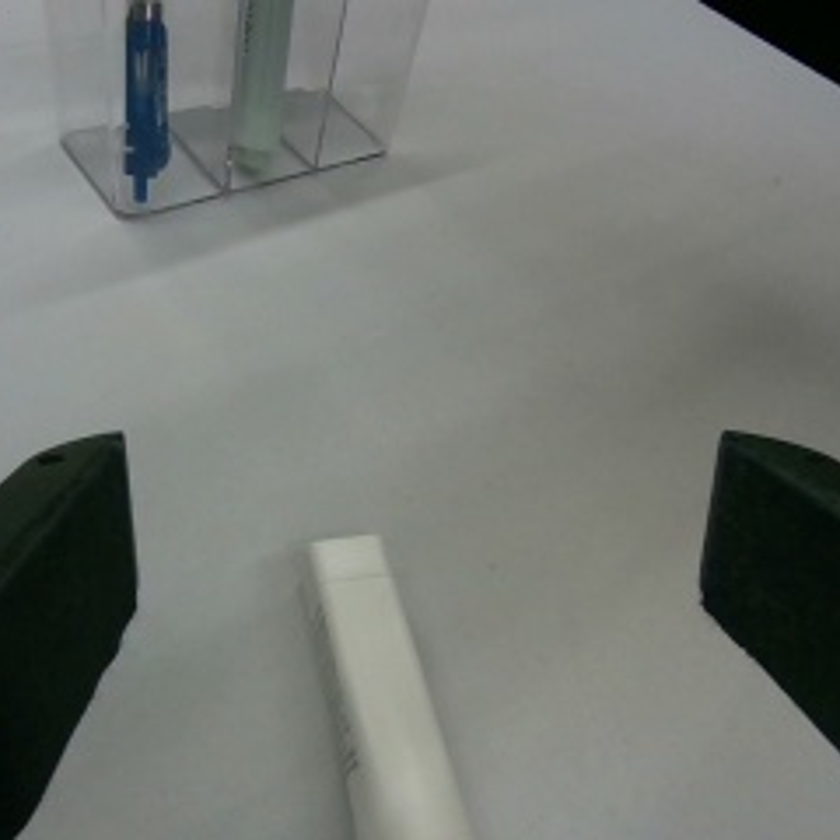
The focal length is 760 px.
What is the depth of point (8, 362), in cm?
22.7
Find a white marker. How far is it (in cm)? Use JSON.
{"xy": [383, 698], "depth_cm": 16.5}
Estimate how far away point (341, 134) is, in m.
0.307
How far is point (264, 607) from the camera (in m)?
0.195
